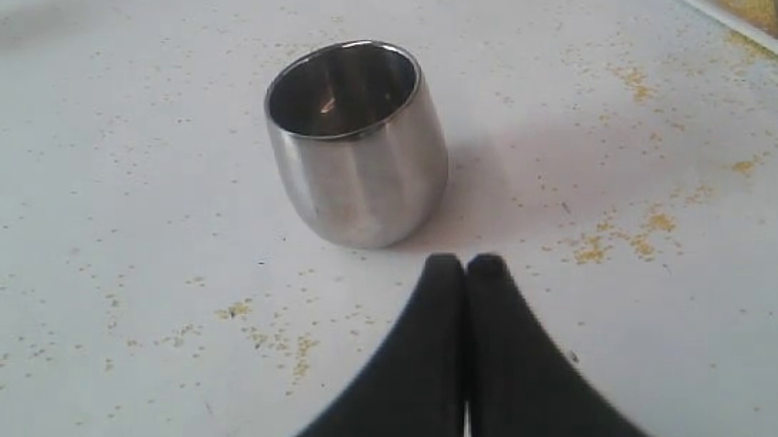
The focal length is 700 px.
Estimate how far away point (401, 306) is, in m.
0.294
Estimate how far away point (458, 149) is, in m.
0.364
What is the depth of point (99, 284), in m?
0.327
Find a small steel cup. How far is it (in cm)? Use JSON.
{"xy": [357, 139], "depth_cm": 26.9}
